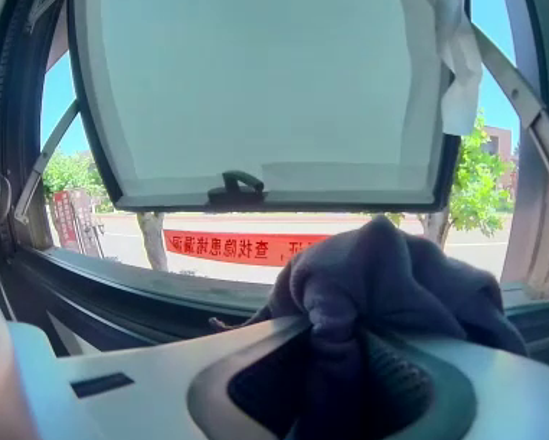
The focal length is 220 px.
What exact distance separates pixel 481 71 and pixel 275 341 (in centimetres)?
31.9

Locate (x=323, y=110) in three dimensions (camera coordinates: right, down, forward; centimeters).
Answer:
(7.4, -18.4, 33.1)

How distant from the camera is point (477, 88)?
14.7 cm

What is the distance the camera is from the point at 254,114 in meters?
0.38

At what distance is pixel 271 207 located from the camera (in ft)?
1.42

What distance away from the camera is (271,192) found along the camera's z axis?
0.43 meters

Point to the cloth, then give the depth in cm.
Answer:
(381, 271), 8.6 cm

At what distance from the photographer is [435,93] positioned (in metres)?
0.22

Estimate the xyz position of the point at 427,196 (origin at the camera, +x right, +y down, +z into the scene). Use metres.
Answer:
(0.267, -0.040, 0.319)

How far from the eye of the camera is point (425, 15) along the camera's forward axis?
17.4cm

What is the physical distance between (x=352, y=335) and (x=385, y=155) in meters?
0.34

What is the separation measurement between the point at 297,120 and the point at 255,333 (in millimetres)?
350

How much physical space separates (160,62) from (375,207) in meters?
0.51

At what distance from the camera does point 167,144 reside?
470mm

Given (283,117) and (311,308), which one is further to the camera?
(283,117)

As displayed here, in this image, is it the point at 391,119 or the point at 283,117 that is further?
the point at 283,117

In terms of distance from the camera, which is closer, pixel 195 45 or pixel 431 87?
pixel 431 87

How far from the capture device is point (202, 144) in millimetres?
441
